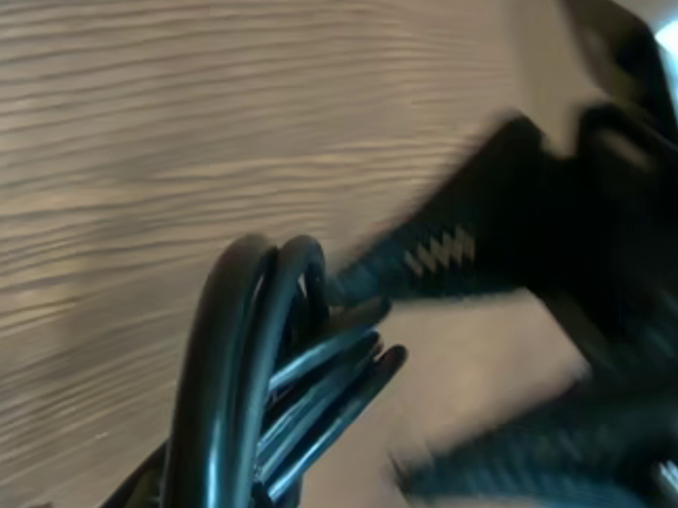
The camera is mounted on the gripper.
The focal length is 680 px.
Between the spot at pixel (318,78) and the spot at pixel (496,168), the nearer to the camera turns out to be the spot at pixel (496,168).
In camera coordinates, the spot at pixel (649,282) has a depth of 18.9 cm.
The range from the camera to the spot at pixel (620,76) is 18.2 cm.
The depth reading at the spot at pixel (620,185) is 20.3 cm.
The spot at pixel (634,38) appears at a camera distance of 15.8 cm.
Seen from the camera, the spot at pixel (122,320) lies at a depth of 32.4 cm.
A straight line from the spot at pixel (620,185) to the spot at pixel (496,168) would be 3.3 cm long.
